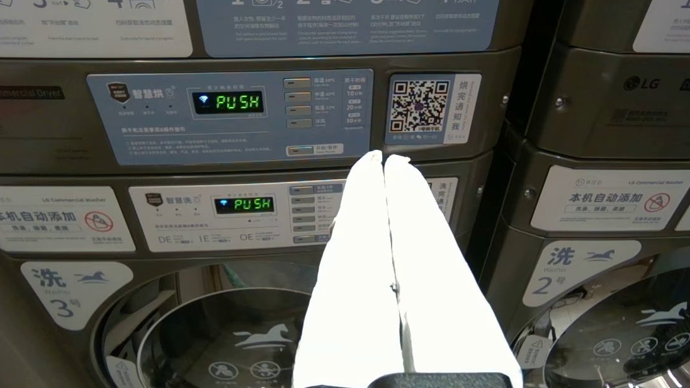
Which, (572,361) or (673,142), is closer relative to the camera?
(673,142)

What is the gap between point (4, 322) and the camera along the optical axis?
2.218 feet

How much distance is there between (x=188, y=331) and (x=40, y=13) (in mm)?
496

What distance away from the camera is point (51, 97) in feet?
1.36

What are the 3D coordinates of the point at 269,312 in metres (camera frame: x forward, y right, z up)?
(0.670, -0.124, -0.192)

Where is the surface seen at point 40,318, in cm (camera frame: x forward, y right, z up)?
(65.0, -48.3, -19.7)

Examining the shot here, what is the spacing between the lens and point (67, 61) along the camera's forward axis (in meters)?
0.39

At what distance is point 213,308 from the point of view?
2.138ft

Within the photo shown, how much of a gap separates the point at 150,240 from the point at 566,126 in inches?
21.24

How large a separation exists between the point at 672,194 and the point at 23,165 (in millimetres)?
810

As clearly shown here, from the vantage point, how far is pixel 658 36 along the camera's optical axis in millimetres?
426

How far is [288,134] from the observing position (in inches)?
17.83

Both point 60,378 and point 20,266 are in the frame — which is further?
point 60,378

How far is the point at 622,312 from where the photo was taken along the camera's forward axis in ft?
2.41

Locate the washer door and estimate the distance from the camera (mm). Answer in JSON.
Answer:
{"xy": [238, 342], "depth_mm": 704}

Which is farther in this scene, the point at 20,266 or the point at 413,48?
the point at 20,266

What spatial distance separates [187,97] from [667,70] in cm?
51.0

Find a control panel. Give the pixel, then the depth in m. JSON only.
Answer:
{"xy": [231, 116], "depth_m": 0.434}

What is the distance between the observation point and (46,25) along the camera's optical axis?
371 mm
